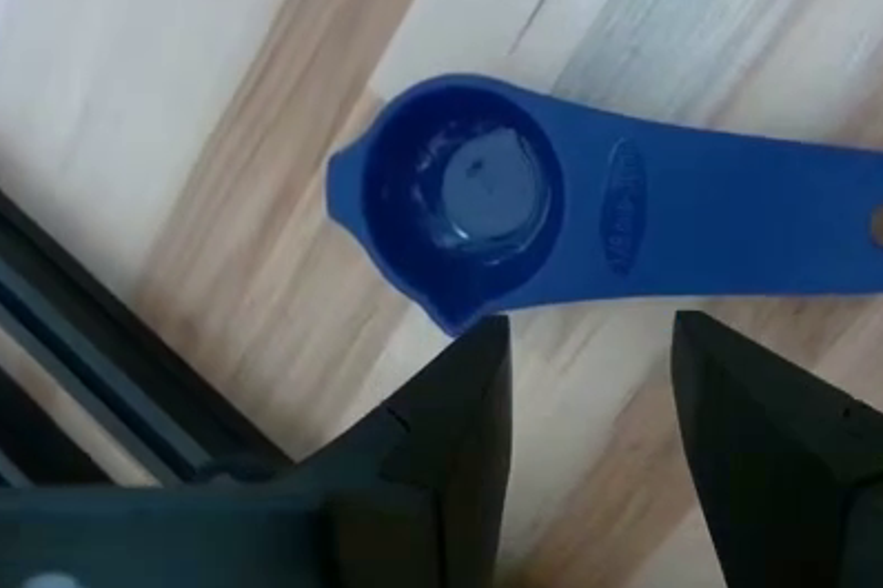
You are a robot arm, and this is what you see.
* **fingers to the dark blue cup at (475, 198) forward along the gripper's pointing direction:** 0.07 meters.
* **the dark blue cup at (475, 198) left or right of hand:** Left.
